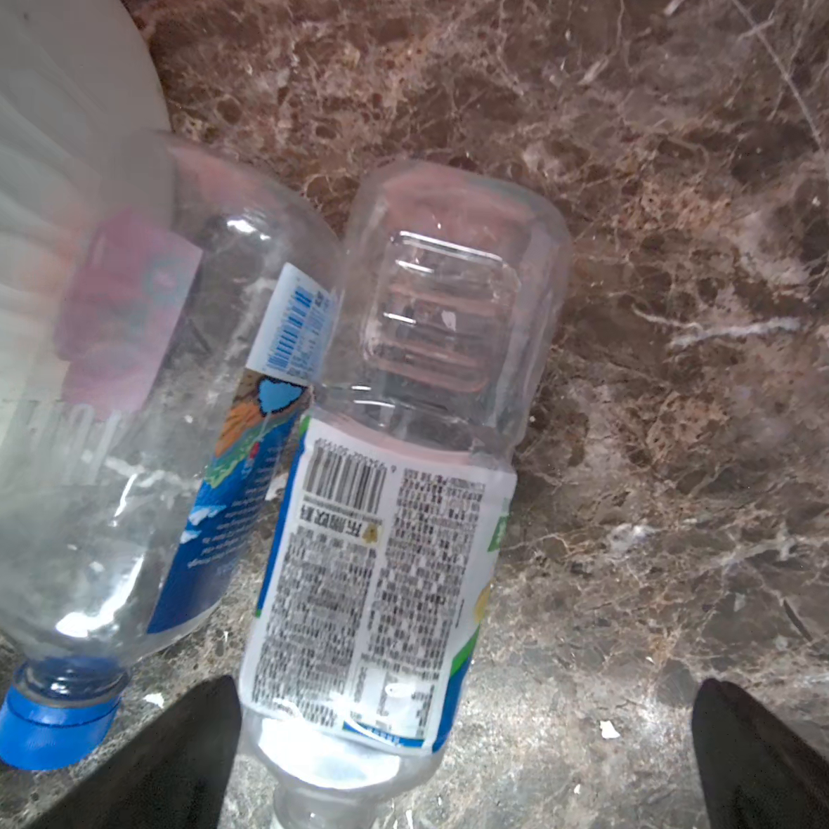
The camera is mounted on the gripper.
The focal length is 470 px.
Which direction, right or left, should a viewer glance to move from the blue-capped bottle at pixel column 175, row 370 over to the white-labelled bottle at pixel column 371, row 604 in this picture?
right
Pushing the white-labelled bottle at pixel column 371, row 604 away from the blue-capped bottle at pixel column 175, row 370: left or right, camera view?
right
If paint floods the photo upward from the bottom, does the white-labelled bottle at pixel column 371, row 604 stay clear of it longer than the blue-capped bottle at pixel column 175, row 370?
no
